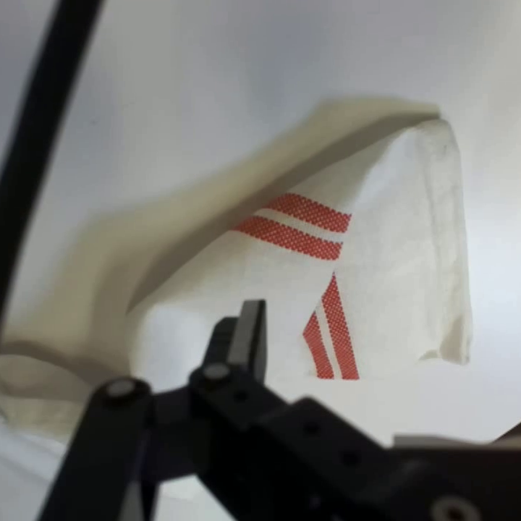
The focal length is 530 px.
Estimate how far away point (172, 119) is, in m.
0.233
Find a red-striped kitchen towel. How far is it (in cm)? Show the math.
Location: (349, 252)
Edges: (187, 262), (465, 245)
Size in the image = √((465 - 187)² + (262 - 245)²) = 279 px
Real size ≈ 14.1 cm
Distance from the camera = focal length · real size / size in the image = 530 · 14.1 / 279 = 26.8 cm
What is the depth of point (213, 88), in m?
0.227
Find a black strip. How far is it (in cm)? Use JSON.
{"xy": [56, 74], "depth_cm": 22.0}
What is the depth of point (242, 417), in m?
0.102
